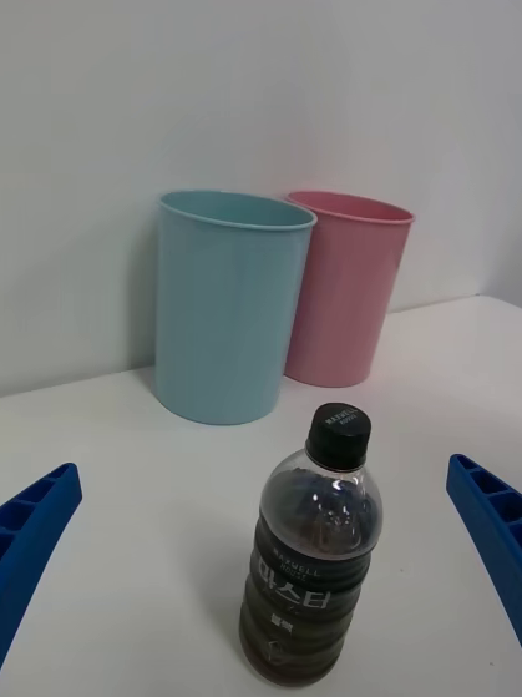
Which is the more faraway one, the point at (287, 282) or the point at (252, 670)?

the point at (287, 282)

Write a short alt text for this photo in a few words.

Dark drink bottle and two bins on a white surface

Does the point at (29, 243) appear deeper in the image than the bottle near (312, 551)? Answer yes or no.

yes

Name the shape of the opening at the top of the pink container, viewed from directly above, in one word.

Round

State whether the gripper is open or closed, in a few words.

The gripper is open.

